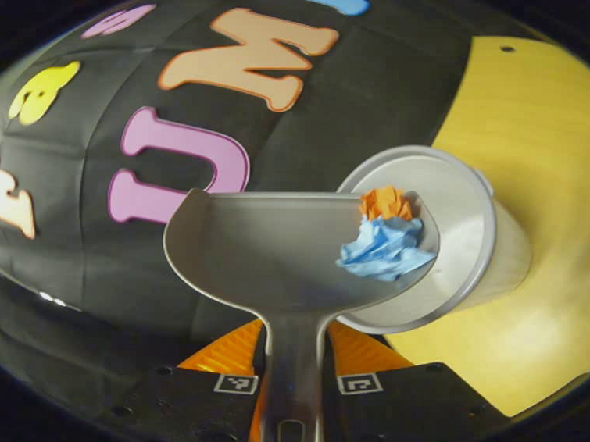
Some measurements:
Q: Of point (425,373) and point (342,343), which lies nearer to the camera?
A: point (425,373)
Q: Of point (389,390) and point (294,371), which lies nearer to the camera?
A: point (389,390)
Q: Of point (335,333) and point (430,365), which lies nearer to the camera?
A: point (430,365)
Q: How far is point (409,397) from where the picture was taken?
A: around 0.052 meters
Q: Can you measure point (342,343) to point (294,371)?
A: around 0.030 meters
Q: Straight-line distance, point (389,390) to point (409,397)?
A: around 0.007 meters
